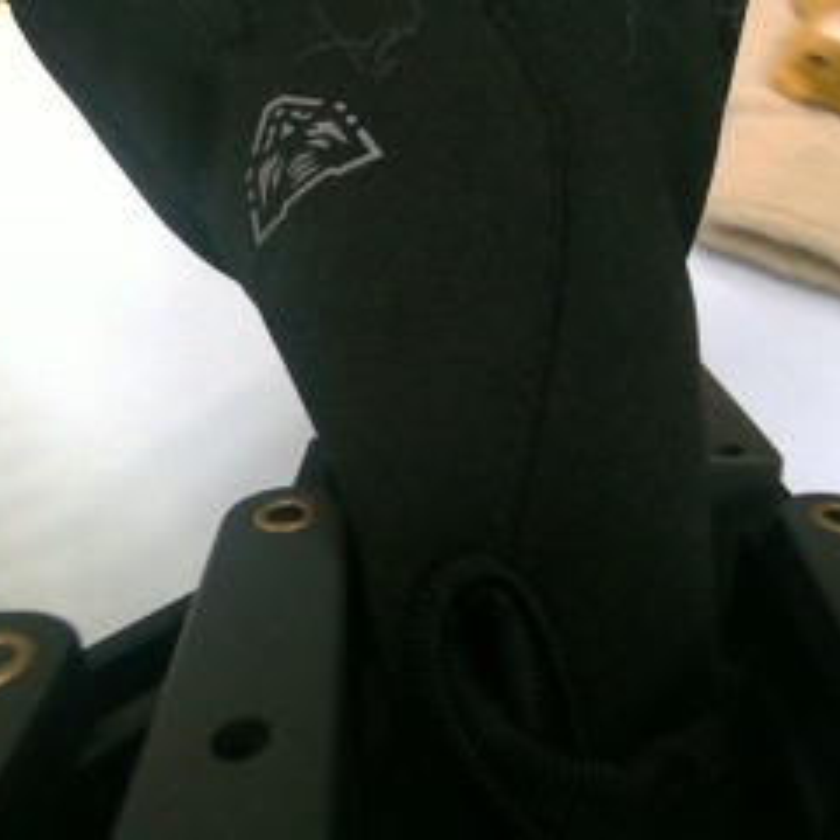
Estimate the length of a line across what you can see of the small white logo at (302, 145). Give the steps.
True size ≈ 1.4 cm
Endpoints: (247, 186), (352, 110)
Apparent size = sqrt((352 - 247)^2 + (186 - 110)^2) = 130 px
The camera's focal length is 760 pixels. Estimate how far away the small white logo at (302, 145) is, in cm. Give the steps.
Depth = focal length * true size / apparent size = 760 * 1.4 / 130 = 8.2 cm
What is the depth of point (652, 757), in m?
0.069
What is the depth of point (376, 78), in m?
0.078
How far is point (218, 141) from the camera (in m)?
0.085
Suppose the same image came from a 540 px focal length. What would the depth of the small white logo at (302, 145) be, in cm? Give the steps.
Depth = focal length * true size / apparent size = 540 * 1.4 / 130 = 5.8 cm
